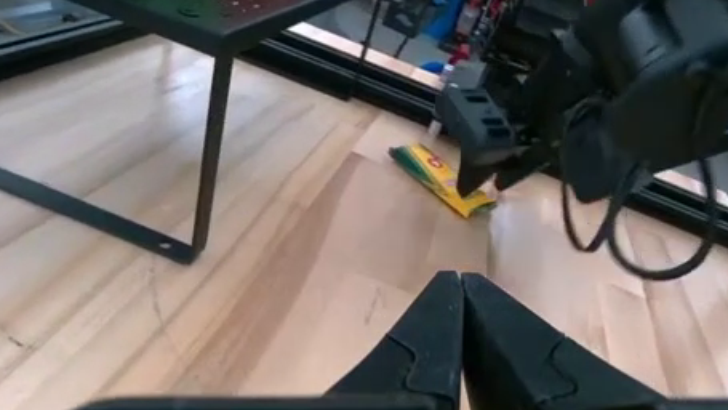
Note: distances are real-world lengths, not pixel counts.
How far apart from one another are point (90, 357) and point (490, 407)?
22.2 centimetres

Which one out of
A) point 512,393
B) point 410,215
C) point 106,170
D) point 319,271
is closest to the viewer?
point 512,393

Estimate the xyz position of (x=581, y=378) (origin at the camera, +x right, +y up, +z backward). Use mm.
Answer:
(26, -21, -59)

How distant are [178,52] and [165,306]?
1.132 feet

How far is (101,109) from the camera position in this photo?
41.6 centimetres

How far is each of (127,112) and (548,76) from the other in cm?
31.8

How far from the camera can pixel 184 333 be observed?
0.874 feet

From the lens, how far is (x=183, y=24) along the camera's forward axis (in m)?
0.23

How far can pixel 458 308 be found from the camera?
0.278ft

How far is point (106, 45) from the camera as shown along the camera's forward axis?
0.50m

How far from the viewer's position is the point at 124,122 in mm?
410

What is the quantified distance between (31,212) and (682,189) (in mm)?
619

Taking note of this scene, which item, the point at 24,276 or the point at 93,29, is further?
the point at 93,29

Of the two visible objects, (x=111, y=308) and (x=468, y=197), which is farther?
(x=468, y=197)

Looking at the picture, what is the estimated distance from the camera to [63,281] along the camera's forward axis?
0.902ft

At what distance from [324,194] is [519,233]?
0.554 ft

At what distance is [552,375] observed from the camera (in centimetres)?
6.1

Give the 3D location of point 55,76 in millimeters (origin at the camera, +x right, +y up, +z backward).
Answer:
(-245, 103, -437)

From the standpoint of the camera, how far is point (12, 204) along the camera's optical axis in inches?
12.16

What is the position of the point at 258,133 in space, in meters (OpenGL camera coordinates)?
(-0.088, 0.060, -0.450)

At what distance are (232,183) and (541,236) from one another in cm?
25.8

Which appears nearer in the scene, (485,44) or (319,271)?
(319,271)

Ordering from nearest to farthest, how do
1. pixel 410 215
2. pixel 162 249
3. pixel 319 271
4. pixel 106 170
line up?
1. pixel 162 249
2. pixel 319 271
3. pixel 106 170
4. pixel 410 215
